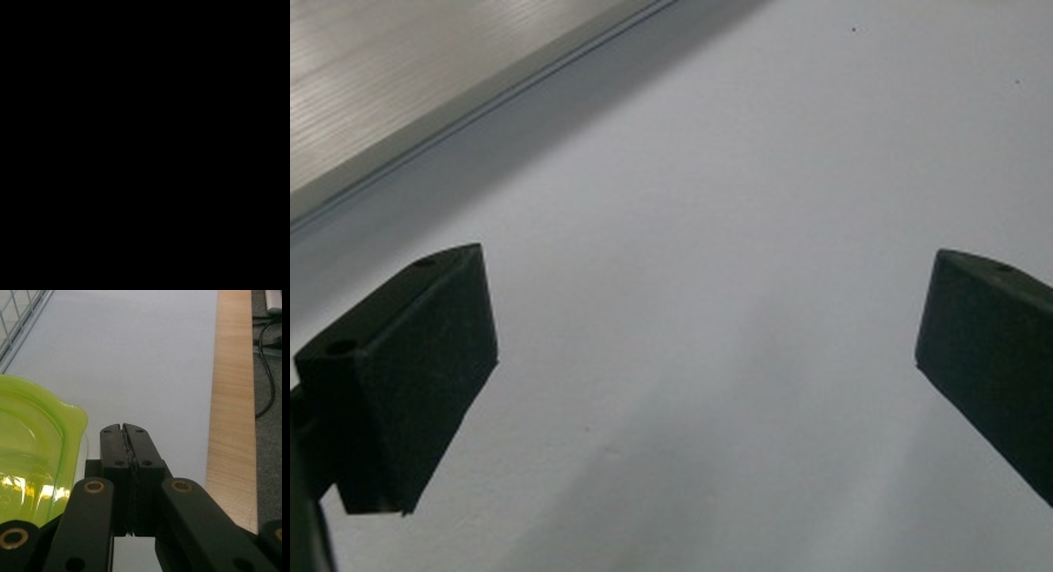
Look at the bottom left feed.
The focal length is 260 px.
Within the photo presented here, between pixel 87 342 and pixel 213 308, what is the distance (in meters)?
0.134

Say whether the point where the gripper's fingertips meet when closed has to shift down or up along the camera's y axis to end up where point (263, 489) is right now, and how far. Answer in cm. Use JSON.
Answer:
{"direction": "down", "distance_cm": 17.1}

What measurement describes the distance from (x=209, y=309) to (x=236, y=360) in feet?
0.205

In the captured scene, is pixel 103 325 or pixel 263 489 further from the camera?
pixel 263 489

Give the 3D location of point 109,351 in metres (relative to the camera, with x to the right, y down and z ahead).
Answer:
(-0.028, -0.071, 0.226)

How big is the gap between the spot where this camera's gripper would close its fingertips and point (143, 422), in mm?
83

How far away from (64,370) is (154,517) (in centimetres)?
16.8

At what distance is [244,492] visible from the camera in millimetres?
186

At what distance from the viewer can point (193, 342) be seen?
24.2cm

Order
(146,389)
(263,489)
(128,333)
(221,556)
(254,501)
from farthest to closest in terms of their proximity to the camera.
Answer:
(263,489) > (128,333) > (146,389) > (254,501) > (221,556)

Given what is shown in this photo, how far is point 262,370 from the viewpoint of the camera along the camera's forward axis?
3.588 feet

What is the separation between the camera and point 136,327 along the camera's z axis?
24.5 centimetres

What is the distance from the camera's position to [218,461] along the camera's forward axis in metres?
0.195

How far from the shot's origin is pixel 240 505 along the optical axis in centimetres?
18.1

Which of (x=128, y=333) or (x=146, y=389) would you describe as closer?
(x=146, y=389)

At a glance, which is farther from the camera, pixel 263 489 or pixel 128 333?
pixel 263 489

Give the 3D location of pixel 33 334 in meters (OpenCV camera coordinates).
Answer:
(-0.101, -0.092, 0.227)

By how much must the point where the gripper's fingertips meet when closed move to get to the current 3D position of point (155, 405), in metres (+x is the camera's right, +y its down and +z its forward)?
(0.020, -0.026, 0.090)

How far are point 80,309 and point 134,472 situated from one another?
8.89 inches

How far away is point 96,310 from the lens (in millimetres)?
251

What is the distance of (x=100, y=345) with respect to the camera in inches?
9.01

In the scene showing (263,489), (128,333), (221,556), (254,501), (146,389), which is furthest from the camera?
(263,489)

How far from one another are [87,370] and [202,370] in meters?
0.097

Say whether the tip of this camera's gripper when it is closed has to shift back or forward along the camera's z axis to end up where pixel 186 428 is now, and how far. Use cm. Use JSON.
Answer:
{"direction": "forward", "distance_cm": 8.2}

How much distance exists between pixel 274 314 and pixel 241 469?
4.270 ft

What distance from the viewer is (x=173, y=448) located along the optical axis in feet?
0.607

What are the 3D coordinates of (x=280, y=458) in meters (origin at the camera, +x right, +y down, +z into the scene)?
(0.442, 0.089, 0.904)
